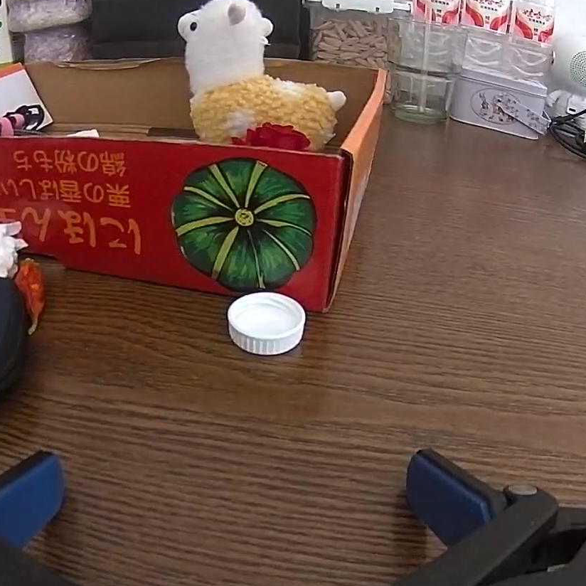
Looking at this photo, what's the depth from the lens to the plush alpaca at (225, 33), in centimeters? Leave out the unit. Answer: 32.0
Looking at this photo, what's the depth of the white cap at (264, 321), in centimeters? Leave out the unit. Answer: 20.7
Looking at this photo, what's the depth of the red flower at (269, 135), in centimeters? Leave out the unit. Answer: 31.1
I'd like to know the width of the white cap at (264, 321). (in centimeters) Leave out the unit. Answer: 3.0
